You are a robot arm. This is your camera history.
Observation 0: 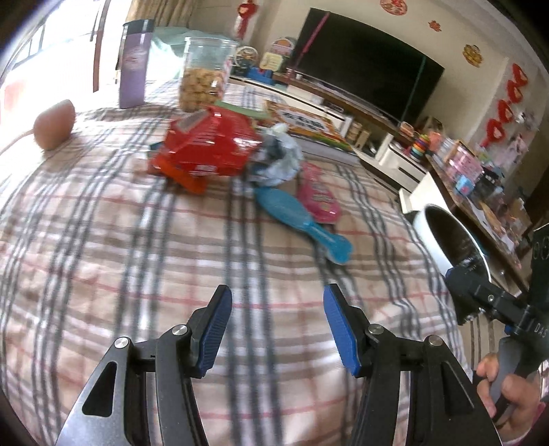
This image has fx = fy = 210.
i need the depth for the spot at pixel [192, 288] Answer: 13.7 centimetres
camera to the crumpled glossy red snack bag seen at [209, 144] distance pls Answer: 15.5 centimetres
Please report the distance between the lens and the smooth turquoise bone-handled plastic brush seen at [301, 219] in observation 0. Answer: 19.1 centimetres
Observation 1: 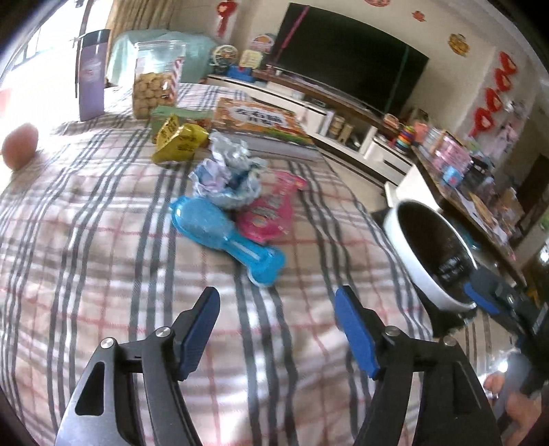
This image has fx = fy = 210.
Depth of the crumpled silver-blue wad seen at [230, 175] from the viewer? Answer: 16.4 centimetres
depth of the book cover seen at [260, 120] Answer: 31.5 centimetres
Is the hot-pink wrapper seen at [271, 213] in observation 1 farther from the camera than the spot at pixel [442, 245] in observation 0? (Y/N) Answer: N
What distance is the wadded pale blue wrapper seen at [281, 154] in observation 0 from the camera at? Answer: 18.0 centimetres
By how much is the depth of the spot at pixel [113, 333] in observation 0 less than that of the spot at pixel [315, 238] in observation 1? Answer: 10.2 centimetres
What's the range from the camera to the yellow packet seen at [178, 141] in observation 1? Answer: 19.4 centimetres
